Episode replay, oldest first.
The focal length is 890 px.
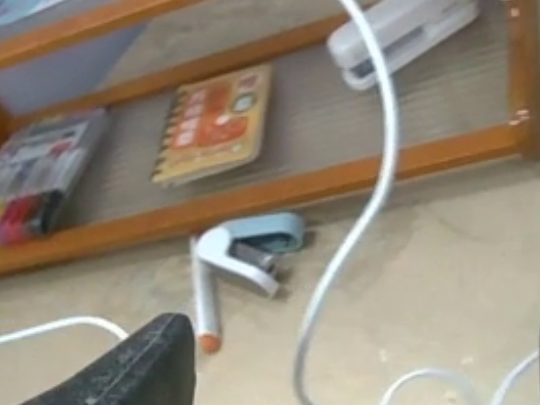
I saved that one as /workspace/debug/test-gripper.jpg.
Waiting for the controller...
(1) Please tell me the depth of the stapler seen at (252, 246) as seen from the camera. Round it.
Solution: 0.58 meters
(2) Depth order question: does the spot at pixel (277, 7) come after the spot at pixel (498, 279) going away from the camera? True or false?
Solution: True
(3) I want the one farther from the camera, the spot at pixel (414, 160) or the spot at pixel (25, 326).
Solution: The spot at pixel (25, 326)
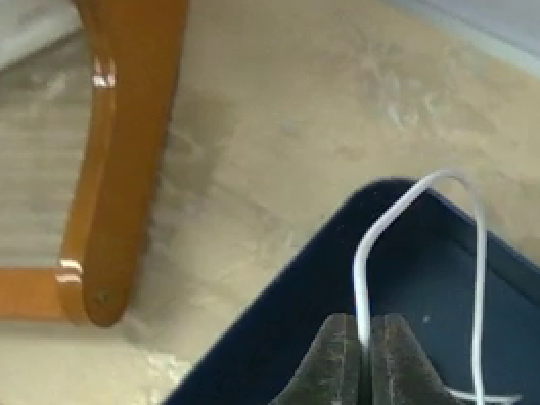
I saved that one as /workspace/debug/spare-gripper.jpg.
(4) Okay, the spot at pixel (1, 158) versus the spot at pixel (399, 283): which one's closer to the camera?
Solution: The spot at pixel (399, 283)
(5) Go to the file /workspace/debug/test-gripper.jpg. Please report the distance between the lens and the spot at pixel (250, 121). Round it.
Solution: 0.64 meters
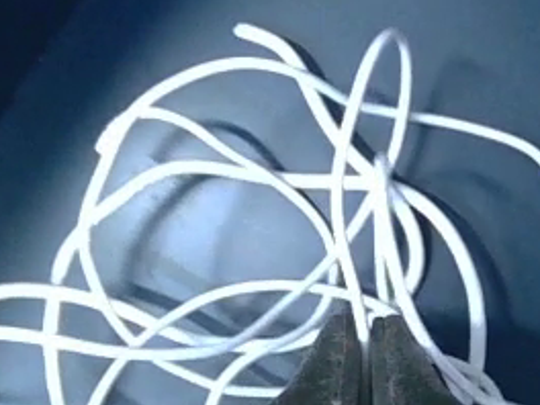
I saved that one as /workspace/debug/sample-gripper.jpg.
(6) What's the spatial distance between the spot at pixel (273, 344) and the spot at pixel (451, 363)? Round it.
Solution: 0.03 meters
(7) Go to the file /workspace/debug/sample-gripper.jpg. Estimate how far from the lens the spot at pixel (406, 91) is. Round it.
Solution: 0.16 meters
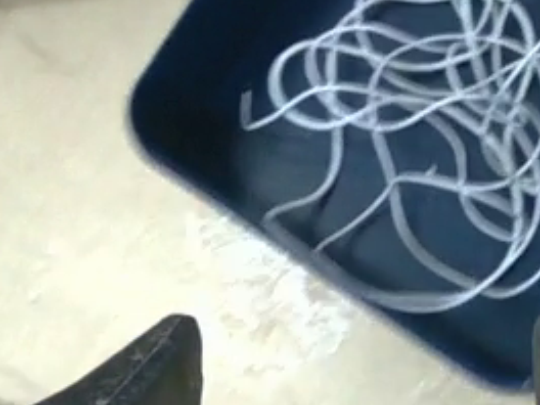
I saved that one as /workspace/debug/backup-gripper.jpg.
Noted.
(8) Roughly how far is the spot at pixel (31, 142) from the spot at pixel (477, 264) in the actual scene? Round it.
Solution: 0.21 meters
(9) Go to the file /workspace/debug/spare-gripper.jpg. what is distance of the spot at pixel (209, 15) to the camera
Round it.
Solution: 0.42 meters
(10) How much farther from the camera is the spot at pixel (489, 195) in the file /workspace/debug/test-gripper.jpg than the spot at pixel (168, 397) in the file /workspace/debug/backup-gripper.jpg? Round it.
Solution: 0.41 meters
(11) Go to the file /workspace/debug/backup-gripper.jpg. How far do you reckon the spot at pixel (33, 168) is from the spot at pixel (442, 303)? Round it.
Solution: 0.19 meters
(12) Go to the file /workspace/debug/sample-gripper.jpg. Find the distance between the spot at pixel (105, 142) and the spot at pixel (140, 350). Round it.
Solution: 0.04 meters
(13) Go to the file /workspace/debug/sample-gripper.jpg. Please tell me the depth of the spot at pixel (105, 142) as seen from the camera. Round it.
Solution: 0.18 meters
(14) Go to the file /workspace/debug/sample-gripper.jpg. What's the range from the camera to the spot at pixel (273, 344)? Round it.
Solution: 0.17 meters
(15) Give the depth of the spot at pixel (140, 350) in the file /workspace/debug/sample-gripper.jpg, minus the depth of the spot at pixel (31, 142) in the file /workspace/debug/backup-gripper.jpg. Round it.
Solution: -0.24 meters
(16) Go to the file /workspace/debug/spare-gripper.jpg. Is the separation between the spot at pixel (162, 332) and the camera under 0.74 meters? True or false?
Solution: True
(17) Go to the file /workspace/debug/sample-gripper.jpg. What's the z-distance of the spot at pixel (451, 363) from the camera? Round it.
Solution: 0.16 meters
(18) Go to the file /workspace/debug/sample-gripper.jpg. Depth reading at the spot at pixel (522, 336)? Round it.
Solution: 0.16 meters
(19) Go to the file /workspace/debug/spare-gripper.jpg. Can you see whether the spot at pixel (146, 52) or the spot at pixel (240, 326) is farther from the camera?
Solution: The spot at pixel (146, 52)
